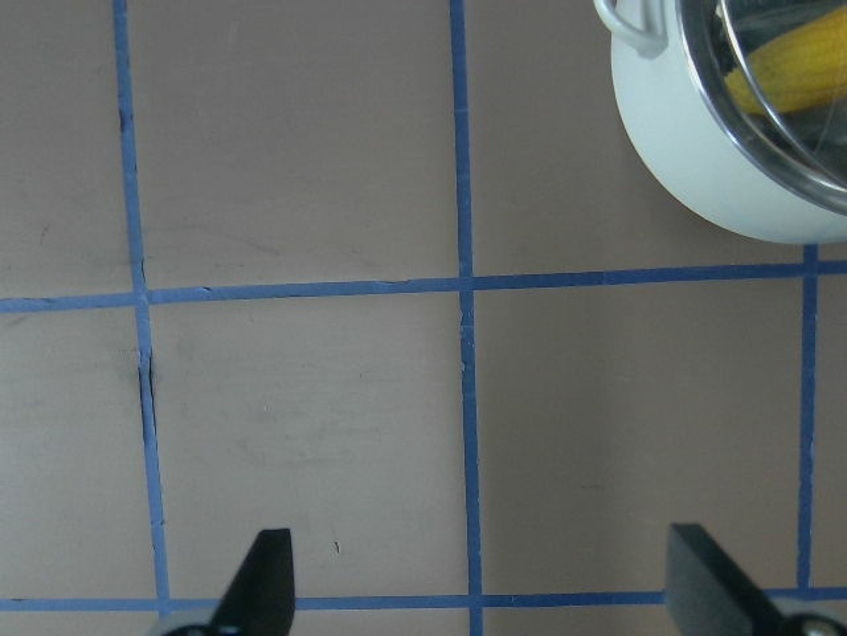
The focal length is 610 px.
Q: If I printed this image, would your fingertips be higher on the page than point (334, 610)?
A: yes
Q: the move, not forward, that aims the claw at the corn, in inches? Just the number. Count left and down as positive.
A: [-7.6, -7.0]
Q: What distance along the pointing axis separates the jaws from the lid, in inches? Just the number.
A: 7.9
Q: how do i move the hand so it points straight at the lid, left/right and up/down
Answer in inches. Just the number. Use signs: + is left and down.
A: [-7.1, -7.2]
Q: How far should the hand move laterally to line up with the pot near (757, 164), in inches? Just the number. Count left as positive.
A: -6.0
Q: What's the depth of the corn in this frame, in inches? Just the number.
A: 13.3
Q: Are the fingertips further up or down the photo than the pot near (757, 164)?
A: down
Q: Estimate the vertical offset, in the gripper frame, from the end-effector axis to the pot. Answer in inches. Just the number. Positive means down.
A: -4.7
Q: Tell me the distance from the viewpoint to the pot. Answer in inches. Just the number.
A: 11.9
